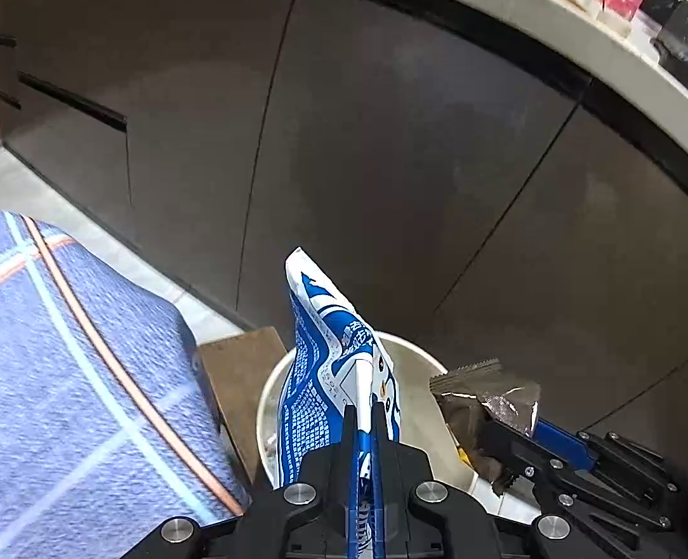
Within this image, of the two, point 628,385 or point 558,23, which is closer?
point 558,23

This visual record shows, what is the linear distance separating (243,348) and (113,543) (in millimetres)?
463

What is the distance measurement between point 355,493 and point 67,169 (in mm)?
1171

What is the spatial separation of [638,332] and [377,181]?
391mm

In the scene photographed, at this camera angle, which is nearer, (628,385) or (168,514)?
(168,514)

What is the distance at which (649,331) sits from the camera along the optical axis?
0.383 m

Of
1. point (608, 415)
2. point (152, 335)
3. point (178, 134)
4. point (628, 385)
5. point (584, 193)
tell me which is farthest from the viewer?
point (178, 134)

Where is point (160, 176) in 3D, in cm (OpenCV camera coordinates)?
(-35.5, -20.8, 68.1)

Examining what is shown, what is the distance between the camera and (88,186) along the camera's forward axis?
2.797 ft

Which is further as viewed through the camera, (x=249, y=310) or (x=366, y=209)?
(x=249, y=310)

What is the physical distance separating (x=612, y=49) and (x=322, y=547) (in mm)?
419

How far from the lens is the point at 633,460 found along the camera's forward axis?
153mm

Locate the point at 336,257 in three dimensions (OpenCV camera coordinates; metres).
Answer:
(-0.012, -0.032, 0.586)

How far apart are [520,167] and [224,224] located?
0.493 m

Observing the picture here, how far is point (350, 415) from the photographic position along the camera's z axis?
4.43 inches

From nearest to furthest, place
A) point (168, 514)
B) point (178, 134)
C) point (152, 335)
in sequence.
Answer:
point (168, 514) < point (152, 335) < point (178, 134)

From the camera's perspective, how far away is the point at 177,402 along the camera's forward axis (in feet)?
0.571

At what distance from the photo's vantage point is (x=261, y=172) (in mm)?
558

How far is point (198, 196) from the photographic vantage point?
0.661m

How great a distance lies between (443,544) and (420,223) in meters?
0.444

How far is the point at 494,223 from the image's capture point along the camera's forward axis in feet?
1.409

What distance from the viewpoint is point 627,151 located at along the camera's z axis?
303 millimetres

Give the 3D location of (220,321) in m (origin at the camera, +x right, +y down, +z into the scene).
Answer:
(-0.286, 0.092, 0.867)
